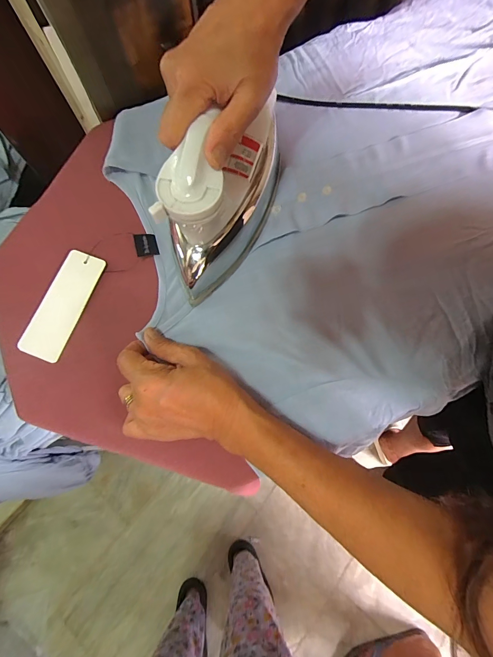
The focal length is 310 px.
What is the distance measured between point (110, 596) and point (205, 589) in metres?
0.29

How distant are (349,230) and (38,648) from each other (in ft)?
4.57

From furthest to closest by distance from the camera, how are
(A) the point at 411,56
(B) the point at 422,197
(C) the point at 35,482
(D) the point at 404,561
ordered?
(C) the point at 35,482 > (A) the point at 411,56 > (B) the point at 422,197 > (D) the point at 404,561

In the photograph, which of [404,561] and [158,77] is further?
[158,77]

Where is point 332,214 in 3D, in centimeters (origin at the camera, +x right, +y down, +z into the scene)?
(9.6, -12.7, 34.6)

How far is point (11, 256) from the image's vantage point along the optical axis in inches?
14.05

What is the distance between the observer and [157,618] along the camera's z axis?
2.954 ft

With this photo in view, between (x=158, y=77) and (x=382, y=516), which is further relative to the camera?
(x=158, y=77)

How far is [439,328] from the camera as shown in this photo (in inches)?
12.22

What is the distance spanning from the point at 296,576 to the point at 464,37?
4.133 feet

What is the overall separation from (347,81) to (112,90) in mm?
297

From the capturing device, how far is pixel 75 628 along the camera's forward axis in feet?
3.02

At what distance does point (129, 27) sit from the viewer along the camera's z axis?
1.299 feet

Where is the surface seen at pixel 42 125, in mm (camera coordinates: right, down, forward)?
(-360, -359, 547)

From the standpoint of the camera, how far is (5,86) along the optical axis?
0.48 m

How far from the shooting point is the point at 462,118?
0.37 m

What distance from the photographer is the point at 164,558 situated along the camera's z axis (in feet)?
3.17

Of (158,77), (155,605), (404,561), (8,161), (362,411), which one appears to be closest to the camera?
(404,561)

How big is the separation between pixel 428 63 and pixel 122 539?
132.8 cm

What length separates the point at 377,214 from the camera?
1.130 feet

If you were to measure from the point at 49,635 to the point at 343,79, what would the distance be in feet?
4.94

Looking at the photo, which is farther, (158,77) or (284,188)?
(158,77)

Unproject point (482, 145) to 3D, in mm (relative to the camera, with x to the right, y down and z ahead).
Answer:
(277, -215, 364)
